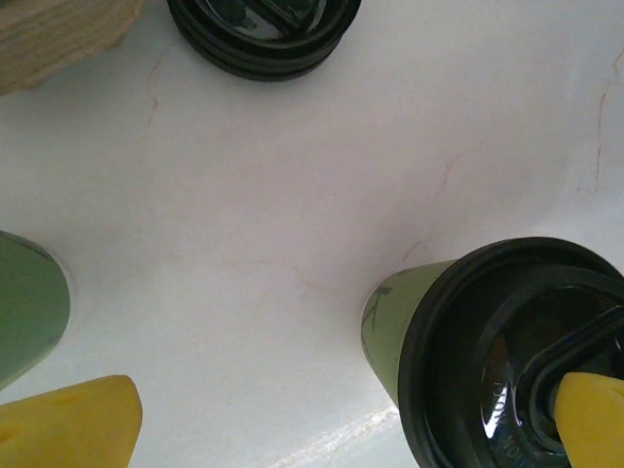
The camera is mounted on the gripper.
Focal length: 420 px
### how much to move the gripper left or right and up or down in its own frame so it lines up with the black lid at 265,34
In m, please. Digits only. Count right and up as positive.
-0.038, 0.075

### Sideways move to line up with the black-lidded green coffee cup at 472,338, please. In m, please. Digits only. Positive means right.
0.033

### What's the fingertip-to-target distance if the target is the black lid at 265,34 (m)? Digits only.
0.173

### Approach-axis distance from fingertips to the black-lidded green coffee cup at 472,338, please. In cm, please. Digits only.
1.9

